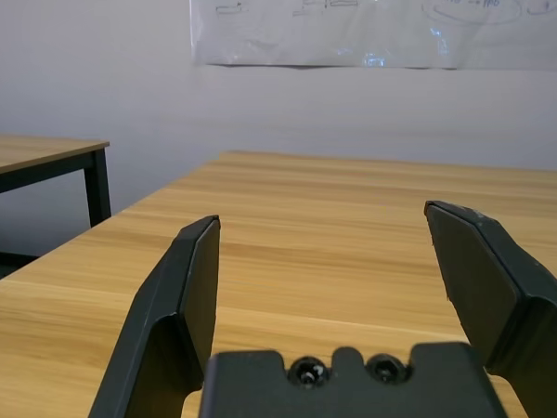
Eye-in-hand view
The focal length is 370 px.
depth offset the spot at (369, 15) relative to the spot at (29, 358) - 79 centimetres
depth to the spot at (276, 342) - 25 centimetres
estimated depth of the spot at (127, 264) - 35 centimetres
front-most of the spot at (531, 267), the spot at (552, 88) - the spot at (531, 267)
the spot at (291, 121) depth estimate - 114 centimetres
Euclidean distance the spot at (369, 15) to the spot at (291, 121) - 37 centimetres
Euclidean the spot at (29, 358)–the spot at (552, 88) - 128 centimetres
